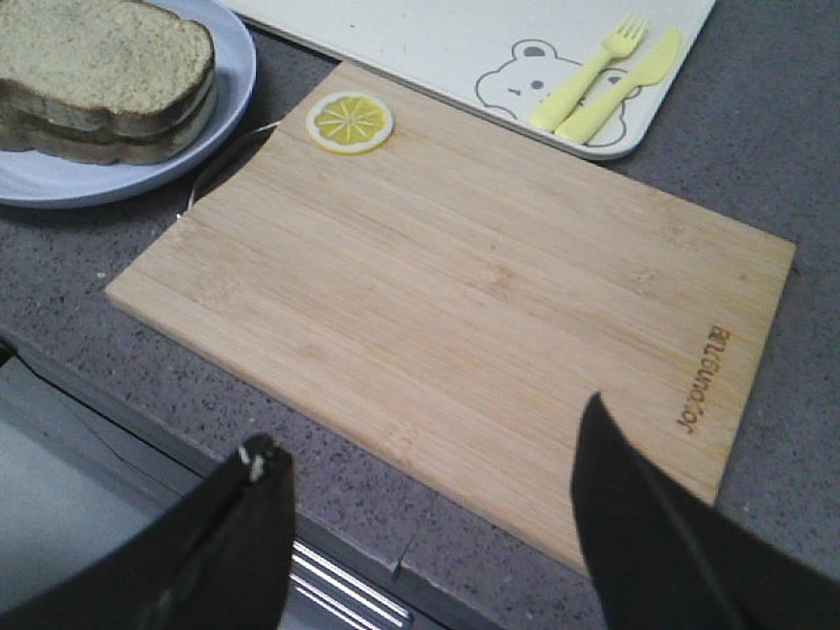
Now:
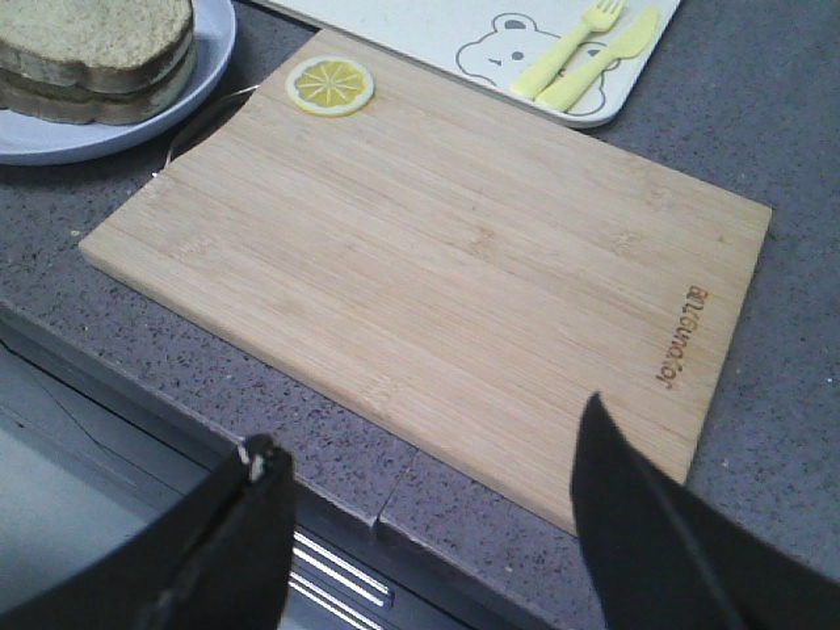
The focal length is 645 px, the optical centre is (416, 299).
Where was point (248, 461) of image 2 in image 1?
on the gripper
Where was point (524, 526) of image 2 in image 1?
[544, 575]
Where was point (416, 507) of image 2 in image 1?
[437, 552]
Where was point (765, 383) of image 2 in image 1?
[788, 425]
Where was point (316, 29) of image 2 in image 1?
[336, 61]
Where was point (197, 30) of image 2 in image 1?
[218, 66]
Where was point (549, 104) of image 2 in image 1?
[568, 136]
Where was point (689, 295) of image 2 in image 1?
[711, 336]
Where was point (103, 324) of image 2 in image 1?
[129, 368]
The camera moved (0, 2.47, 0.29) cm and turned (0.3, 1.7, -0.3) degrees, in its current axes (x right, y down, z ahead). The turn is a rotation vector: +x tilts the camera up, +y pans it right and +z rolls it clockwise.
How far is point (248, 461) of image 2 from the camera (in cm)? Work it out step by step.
Match in image 1: it moves with the camera, so can't triangulate
Estimated depth ≈ 9.9 cm
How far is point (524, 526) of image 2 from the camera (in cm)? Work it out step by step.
Match in image 1: (544, 575)
Lens distortion: small
Without the rotation = (544, 575) rotated by (-0.3, -1.7, 0.3) degrees = (523, 578)
Disparity in y = 578 - 526 = 52 px
Pixels from centre = 578 - 299 = 279 px
Depth = (focal length × move down - pixels from centre × move ahead) / disparity = (645 × 2.47 - 279 × 0.29) / 52 = (1593.15 - 80.91) / 52 = 1512.24 / 52 = 29.1 cm
